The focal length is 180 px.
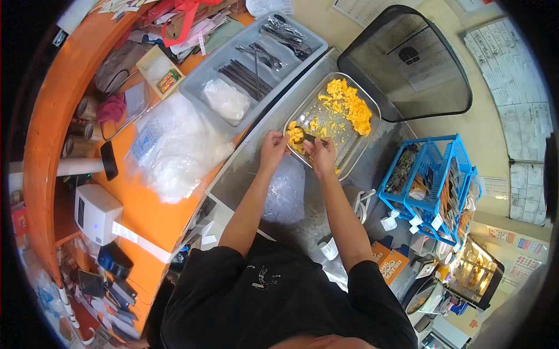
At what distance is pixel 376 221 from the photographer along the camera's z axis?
0.715m

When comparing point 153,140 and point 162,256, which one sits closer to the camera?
point 153,140

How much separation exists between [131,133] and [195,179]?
0.349 meters

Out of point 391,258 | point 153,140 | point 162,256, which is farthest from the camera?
point 391,258

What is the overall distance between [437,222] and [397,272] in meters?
0.318

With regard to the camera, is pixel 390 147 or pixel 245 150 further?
pixel 390 147

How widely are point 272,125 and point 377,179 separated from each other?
0.483m

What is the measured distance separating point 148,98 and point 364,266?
899 millimetres

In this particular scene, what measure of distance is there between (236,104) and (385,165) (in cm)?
65.3

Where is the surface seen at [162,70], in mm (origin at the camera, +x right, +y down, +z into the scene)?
(-440, -383, 450)

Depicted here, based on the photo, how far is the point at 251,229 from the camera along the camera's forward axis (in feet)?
1.403

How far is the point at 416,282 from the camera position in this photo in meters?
0.830

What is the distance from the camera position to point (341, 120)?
0.636 metres

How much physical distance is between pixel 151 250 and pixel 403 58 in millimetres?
1226

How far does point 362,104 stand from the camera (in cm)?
60.9

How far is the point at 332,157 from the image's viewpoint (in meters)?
0.508

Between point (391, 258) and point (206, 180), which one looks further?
point (391, 258)

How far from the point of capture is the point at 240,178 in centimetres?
59.1

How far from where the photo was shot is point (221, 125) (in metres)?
0.561

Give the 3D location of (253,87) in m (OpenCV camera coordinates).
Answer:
(-0.107, -0.310, 0.559)

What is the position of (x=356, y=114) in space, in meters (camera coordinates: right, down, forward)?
(0.281, -0.242, 0.627)

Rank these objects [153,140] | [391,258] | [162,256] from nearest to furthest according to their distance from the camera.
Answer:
1. [153,140]
2. [162,256]
3. [391,258]

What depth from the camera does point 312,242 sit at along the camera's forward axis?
650 millimetres
